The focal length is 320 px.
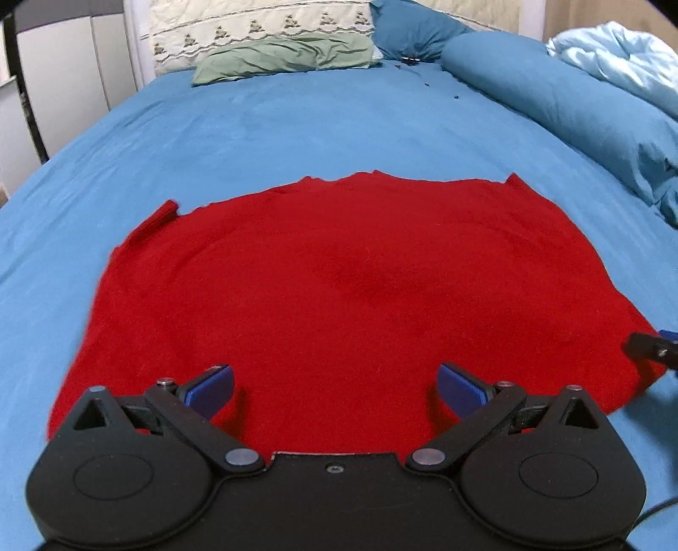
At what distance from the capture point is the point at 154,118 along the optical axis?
1.887 feet

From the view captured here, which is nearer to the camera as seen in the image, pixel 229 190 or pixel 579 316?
pixel 579 316

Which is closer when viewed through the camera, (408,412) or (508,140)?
(408,412)

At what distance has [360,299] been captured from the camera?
208mm

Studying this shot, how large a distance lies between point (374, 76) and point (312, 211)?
73.5 centimetres

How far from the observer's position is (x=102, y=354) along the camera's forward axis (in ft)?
0.575

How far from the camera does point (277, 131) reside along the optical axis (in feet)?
1.419

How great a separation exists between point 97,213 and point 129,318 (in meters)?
0.214

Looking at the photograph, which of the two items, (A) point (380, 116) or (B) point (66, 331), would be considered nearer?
(B) point (66, 331)

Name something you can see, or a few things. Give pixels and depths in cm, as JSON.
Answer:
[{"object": "red garment", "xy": [339, 288], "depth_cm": 21.5}, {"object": "bed", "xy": [296, 126], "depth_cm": 44.4}, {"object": "green pillow", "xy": [284, 57], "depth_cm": 81.8}]

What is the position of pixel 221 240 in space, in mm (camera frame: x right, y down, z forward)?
(-96, -44, 254)

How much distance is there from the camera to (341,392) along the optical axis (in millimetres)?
167

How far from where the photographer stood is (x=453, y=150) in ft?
1.253

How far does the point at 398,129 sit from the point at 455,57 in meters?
0.637

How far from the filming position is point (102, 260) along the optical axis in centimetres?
24.7

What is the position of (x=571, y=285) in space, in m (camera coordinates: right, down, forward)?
(0.197, -0.006, 0.210)

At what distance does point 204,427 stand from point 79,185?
52.9cm

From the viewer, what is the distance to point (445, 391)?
0.132m
